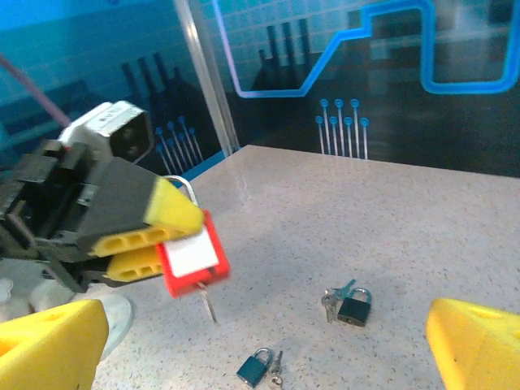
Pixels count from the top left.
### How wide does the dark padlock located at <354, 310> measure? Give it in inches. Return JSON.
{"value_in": 1.2}

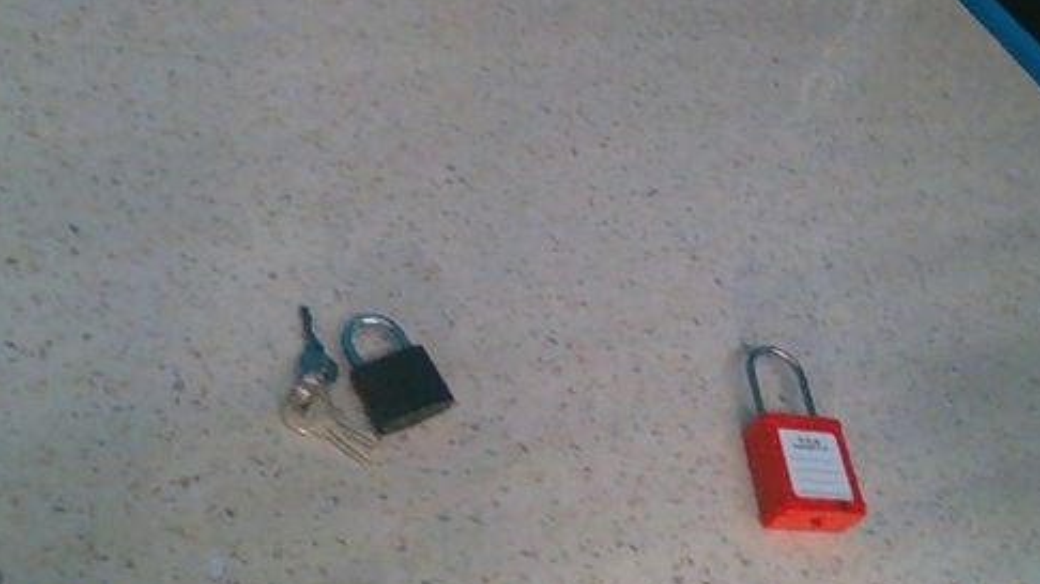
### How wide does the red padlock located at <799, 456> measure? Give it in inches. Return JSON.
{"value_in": 1.7}

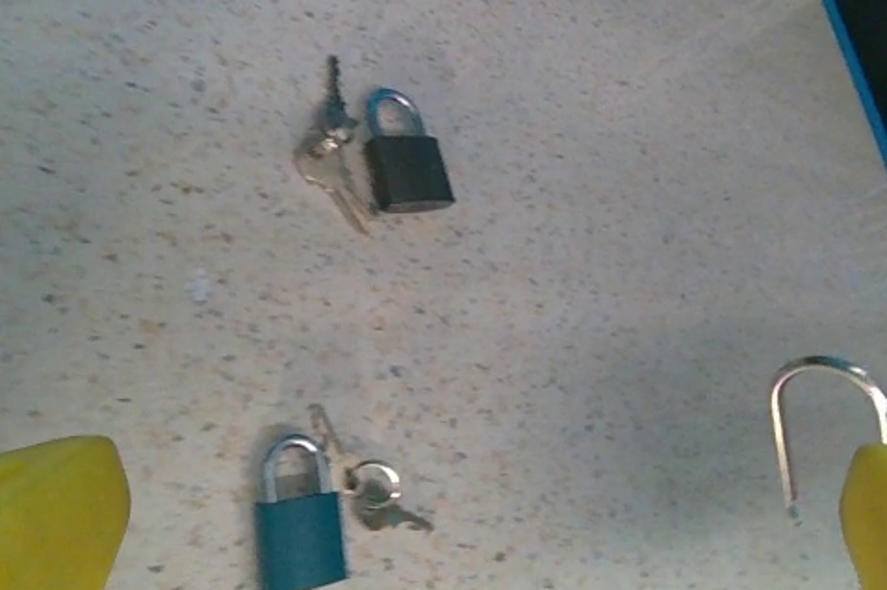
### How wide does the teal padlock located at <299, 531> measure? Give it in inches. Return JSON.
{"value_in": 0.9}

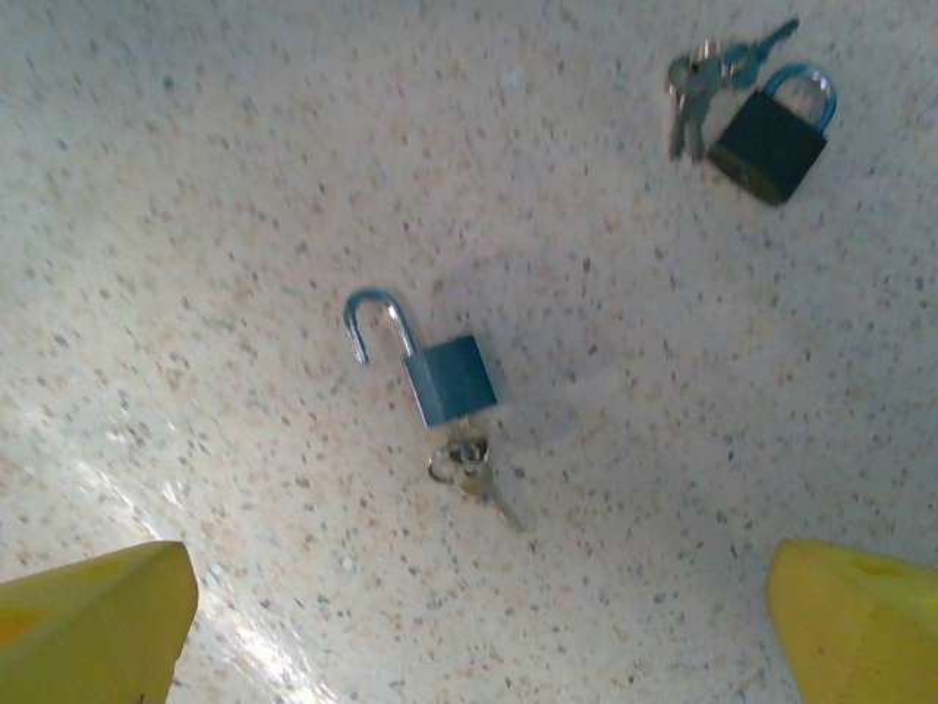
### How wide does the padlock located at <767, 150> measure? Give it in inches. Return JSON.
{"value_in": 1.2}

